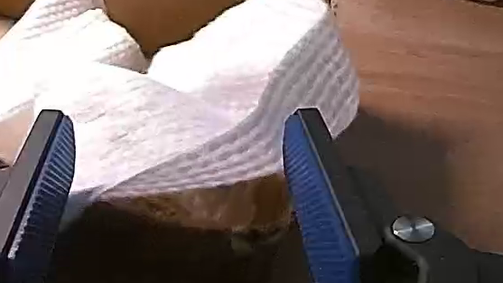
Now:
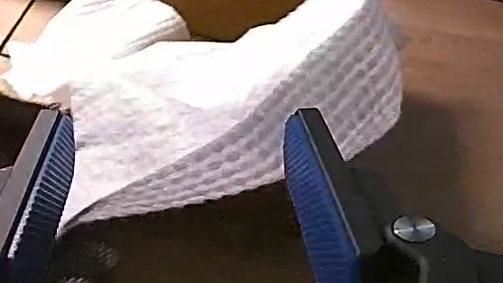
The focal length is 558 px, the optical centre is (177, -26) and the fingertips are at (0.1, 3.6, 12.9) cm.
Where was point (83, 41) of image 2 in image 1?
[26, 69]
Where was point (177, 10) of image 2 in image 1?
[129, 31]
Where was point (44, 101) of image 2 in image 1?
out of view
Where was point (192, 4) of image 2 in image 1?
[147, 24]
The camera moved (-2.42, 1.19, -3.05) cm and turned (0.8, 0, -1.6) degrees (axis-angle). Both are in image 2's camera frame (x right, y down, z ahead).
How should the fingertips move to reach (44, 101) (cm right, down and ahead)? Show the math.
Same point in image 1: out of view, so can't triangulate
Depth by eye: about 22.6 cm
Right of the camera: about -5.6 cm
Down from the camera: about 5.4 cm
Offset = (right, down, depth) - fingertips = (-5.6, 5.4, 22.6) - (0.1, 3.6, 12.9) = (-5.7, 1.8, 9.7) cm
Is that point where the fingertips would close? no
